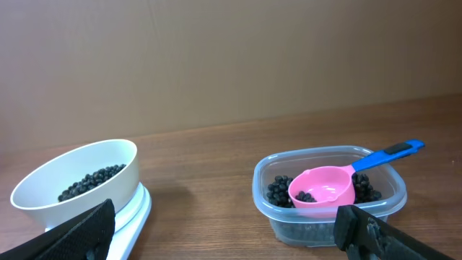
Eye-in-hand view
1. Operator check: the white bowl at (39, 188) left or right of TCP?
Left
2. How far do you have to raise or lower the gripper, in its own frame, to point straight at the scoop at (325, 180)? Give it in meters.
Down: 0.106m
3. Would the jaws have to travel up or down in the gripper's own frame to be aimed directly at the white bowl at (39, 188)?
Down
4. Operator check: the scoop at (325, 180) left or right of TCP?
Right
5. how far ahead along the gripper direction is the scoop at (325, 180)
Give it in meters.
~0.165m
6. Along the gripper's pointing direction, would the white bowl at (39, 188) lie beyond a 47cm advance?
No
